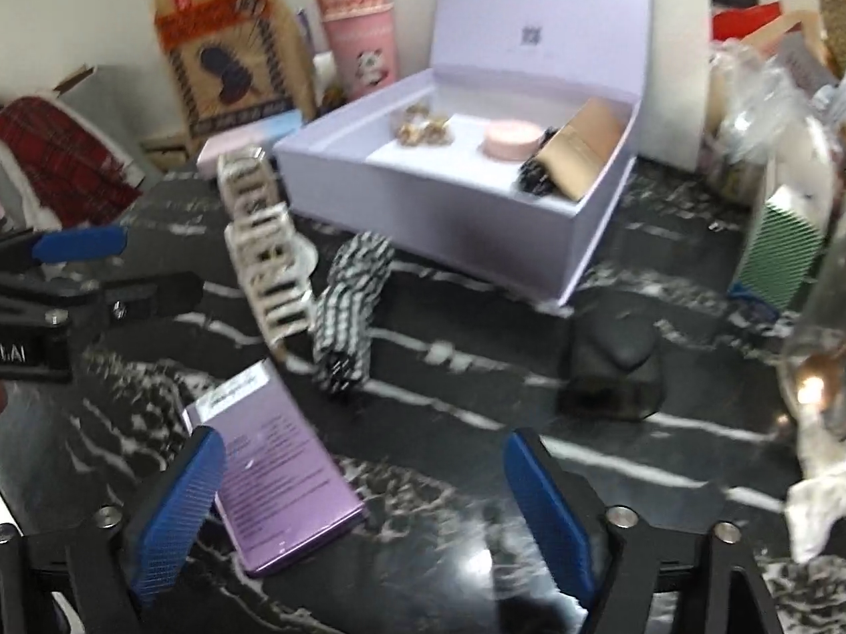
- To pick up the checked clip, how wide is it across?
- To grasp the checked clip, the gripper must open about 2.9 centimeters.
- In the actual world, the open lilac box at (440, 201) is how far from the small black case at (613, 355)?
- The distance separating the open lilac box at (440, 201) and the small black case is roughly 12.3 centimeters.
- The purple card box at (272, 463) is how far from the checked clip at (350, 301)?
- A string stretched from the checked clip to the purple card box at (272, 463) would measure 8.3 centimeters.
